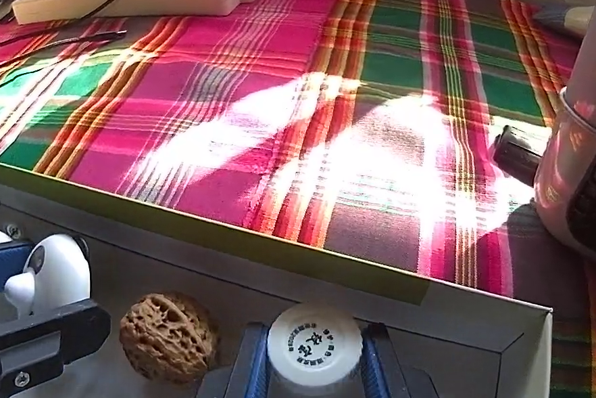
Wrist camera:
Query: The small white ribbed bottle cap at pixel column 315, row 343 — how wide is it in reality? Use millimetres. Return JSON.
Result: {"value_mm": 25}
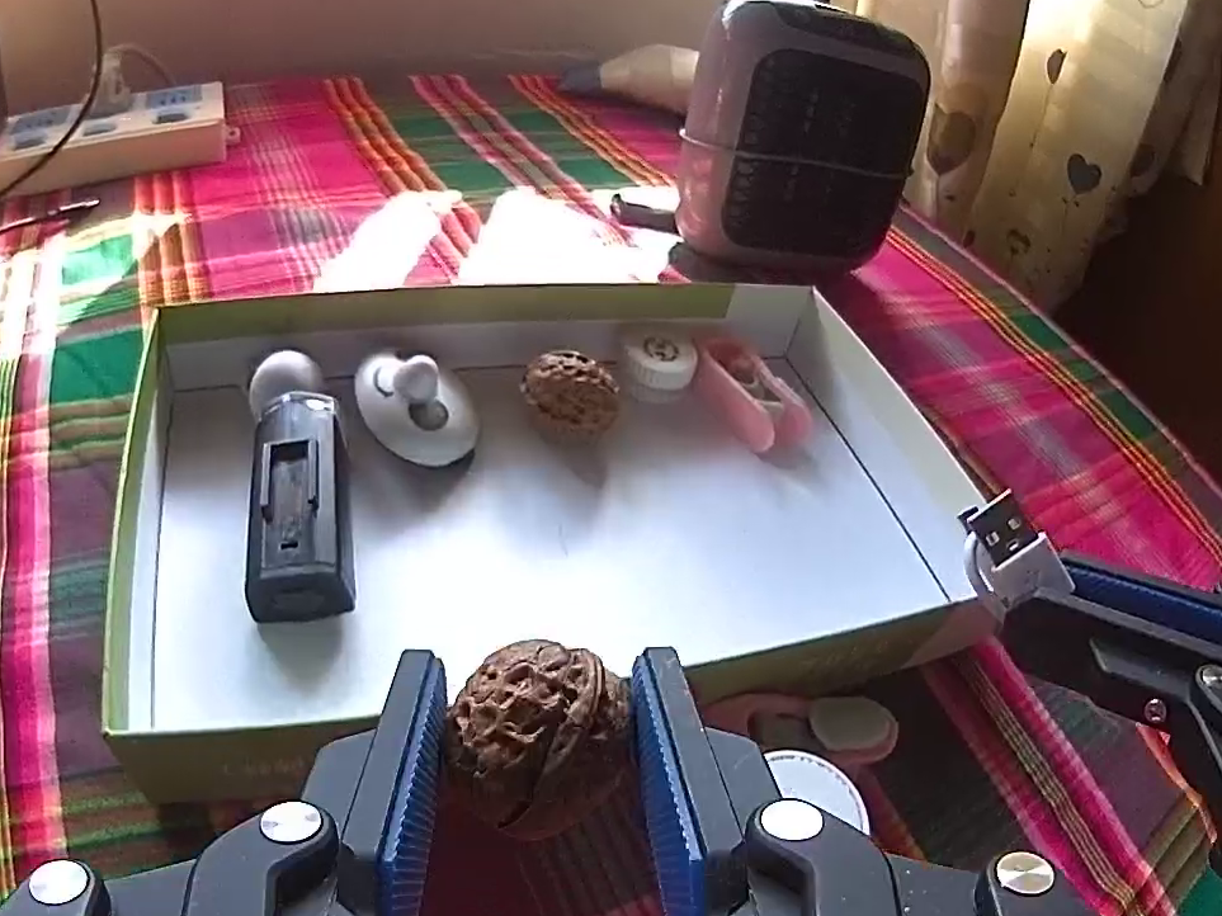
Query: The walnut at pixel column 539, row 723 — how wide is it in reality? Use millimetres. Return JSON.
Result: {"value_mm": 27}
